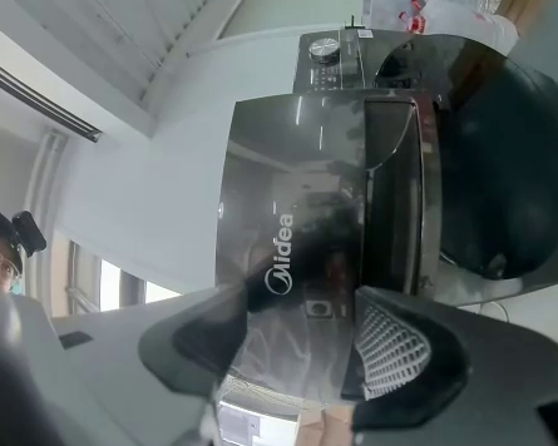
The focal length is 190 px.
<question>The spot at 171,196 is how far from the spot at 167,158 (inches)? Round it. Leave out the unit.</question>
<answer>13</answer>
<question>The spot at 347,41 is how far from the spot at 179,40 (inches)? Round it. Leave out the unit.</question>
<answer>99</answer>
<question>The spot at 349,75 is how far from the spot at 329,258 (inches)? Round it. Leave out the unit.</question>
<answer>14</answer>
<question>Estimate how far from the lens the spot at 347,41 is. (Unit: inches) Round it. Leave out the unit.</question>
<answer>11</answer>
<question>Seen from the camera, which is farther off, the spot at 179,40 or the spot at 329,258?</question>
<answer>spot at 179,40</answer>
<question>Depth check: which is nearer the camera, the spot at 192,288 or the spot at 167,158?</question>
<answer>spot at 192,288</answer>
